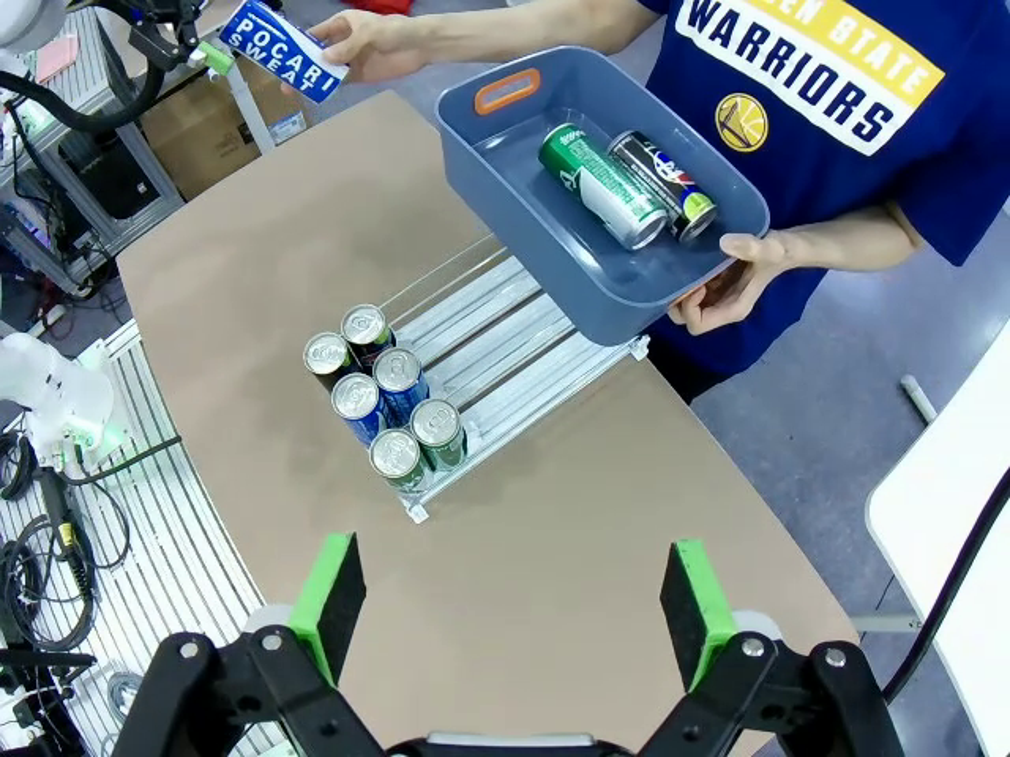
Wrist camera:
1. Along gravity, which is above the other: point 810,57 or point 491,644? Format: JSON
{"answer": "point 810,57"}
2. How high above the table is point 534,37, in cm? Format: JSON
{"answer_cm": 30.4}
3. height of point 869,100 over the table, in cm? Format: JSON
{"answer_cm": 41.8}
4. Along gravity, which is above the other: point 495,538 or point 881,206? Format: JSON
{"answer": "point 881,206"}
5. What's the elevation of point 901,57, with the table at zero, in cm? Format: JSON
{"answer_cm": 47.2}
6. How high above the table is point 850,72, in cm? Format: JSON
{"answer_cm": 43.0}
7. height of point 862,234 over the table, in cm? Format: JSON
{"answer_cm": 30.0}
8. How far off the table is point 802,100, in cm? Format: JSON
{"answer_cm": 37.7}
